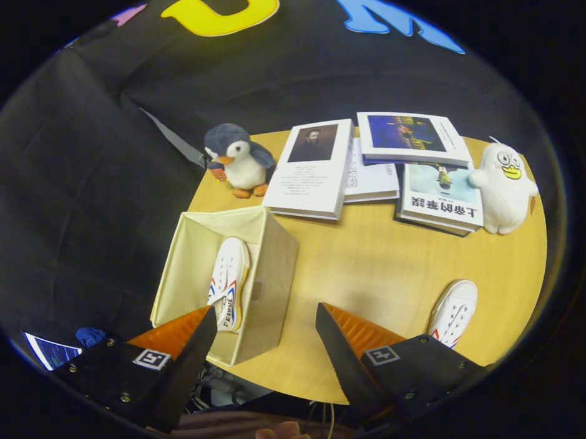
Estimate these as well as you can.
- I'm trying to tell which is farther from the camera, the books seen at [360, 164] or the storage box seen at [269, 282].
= books
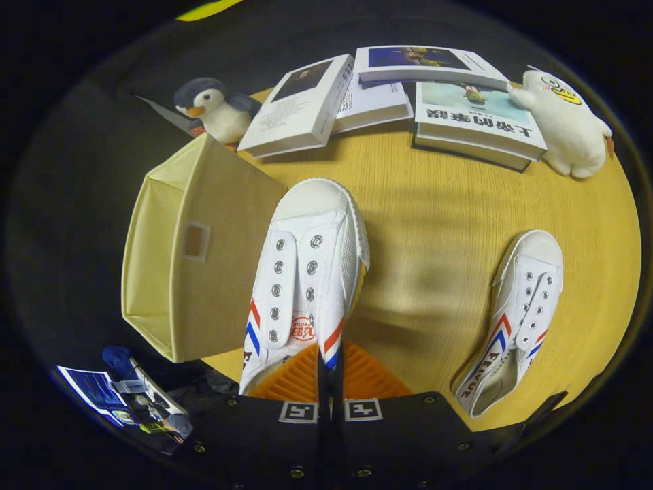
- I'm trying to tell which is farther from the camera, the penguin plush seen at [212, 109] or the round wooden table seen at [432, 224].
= penguin plush
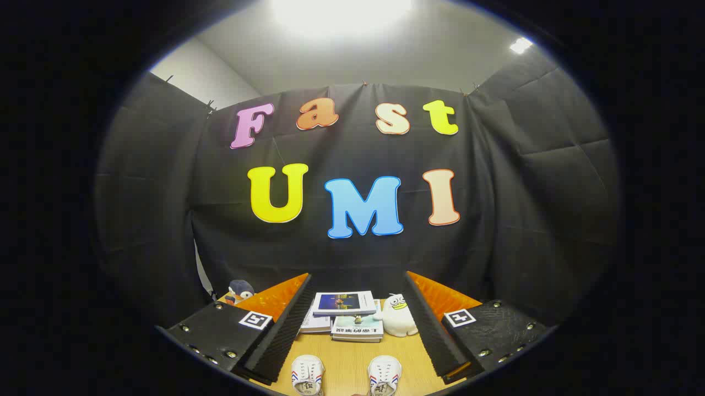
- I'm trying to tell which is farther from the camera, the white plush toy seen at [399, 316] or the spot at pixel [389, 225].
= spot at pixel [389, 225]
